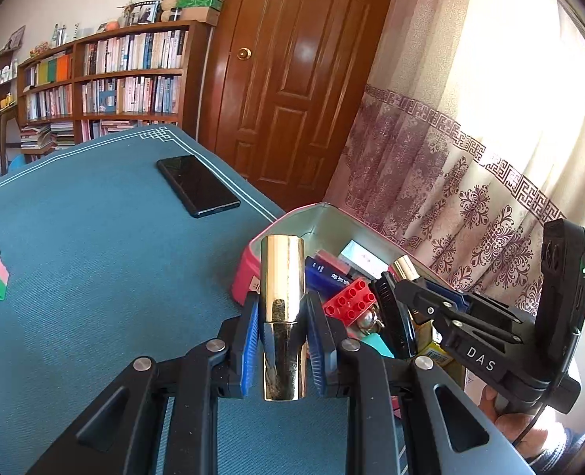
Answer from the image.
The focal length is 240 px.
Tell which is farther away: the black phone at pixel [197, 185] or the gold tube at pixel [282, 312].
The black phone
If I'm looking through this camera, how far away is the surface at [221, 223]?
30.6 centimetres
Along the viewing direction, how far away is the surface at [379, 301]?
24.9 centimetres
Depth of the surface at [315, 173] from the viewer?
145.0 centimetres
